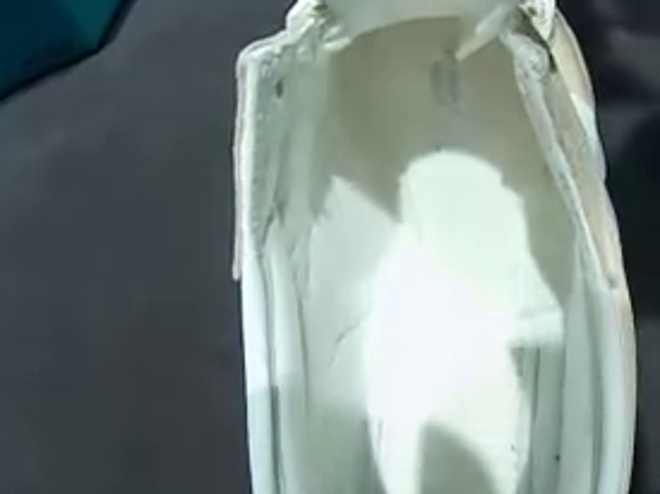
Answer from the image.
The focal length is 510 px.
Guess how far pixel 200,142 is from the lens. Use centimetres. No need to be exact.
Depth: 25 centimetres.

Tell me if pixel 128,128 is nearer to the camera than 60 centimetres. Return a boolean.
True

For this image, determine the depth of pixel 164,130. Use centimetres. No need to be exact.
26 centimetres.

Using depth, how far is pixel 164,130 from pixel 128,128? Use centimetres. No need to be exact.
Just about 3 centimetres.

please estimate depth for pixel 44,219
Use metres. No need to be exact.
Somewhere near 0.27 metres.

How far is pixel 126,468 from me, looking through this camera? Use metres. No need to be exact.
Roughly 0.19 metres.

